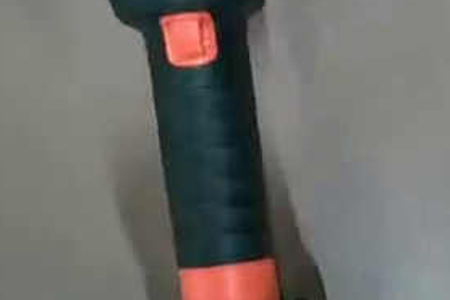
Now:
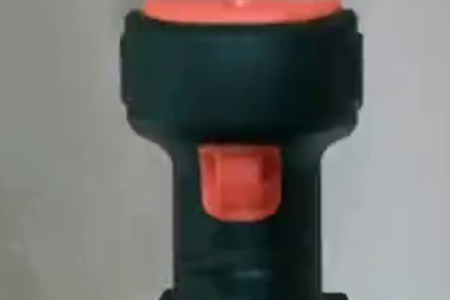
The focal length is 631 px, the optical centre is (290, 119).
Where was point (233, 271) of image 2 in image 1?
moved
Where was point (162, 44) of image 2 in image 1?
moved
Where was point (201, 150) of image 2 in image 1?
moved
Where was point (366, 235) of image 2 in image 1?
out of view
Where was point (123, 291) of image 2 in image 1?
out of view
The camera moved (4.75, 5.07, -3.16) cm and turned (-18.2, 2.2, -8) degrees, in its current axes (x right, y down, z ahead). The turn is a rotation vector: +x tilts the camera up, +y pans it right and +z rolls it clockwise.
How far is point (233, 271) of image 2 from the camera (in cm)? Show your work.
Same point in image 1: it moved, so can't triangulate
Depth by eye ≈ 12.4 cm
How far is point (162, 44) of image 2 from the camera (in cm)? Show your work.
Same point in image 1: it moved, so can't triangulate
Depth by eye ≈ 11.6 cm
